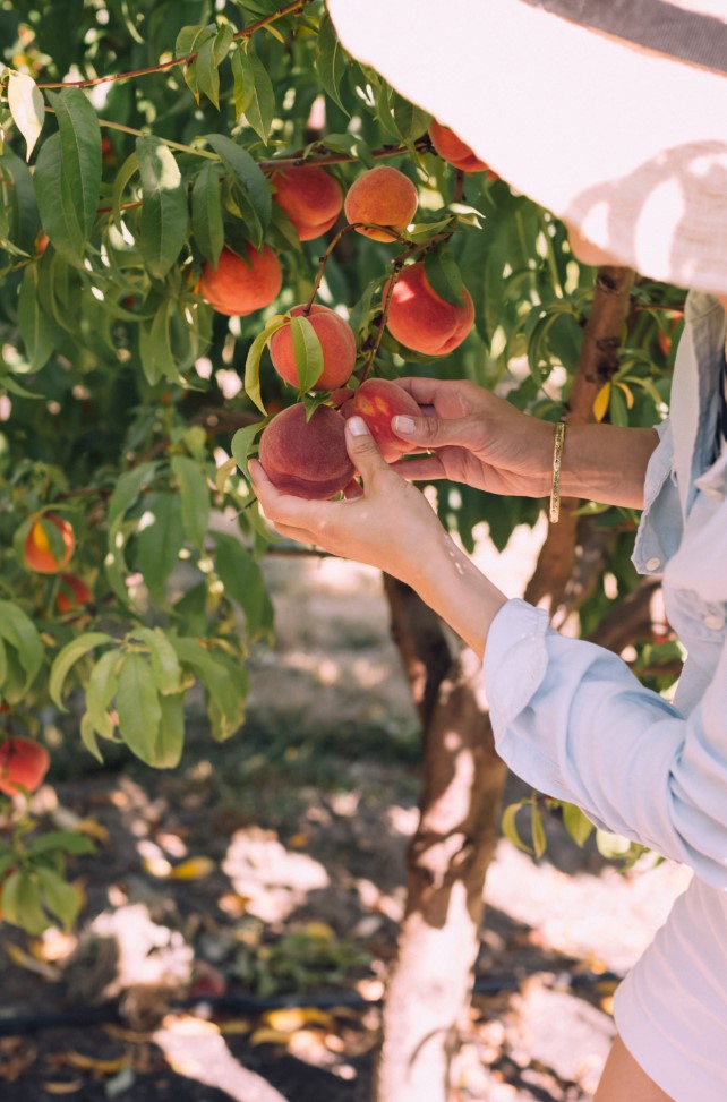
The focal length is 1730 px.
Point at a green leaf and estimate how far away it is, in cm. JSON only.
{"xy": [76, 165], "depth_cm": 113.0}
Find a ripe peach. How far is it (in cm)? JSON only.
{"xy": [307, 452], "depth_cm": 110.6}
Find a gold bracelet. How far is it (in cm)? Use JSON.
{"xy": [556, 472], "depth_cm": 123.0}
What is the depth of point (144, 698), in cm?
128.3
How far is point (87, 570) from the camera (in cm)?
166.1
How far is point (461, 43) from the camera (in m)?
0.94
